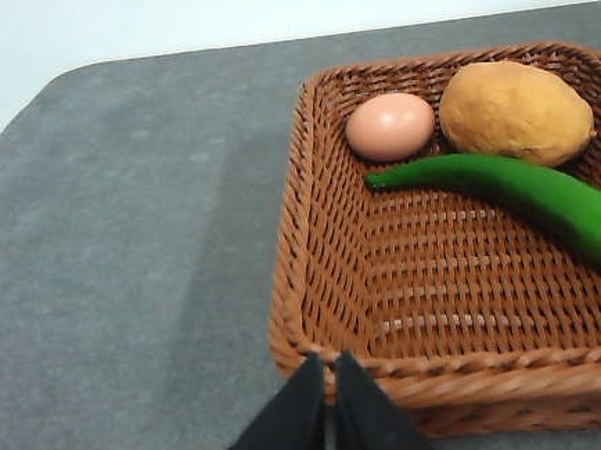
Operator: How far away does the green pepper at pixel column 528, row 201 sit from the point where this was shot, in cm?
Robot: about 31.7 cm
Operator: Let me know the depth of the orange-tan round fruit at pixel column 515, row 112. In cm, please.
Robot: about 35.1 cm
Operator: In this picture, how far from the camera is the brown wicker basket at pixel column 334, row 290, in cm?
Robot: about 27.1 cm
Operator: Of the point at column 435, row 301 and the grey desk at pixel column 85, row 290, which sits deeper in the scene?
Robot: the grey desk at pixel column 85, row 290
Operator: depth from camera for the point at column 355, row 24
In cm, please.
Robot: about 69.1 cm
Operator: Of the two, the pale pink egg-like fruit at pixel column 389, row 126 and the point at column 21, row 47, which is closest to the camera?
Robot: the pale pink egg-like fruit at pixel column 389, row 126
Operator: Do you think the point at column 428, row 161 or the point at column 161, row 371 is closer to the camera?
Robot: the point at column 161, row 371
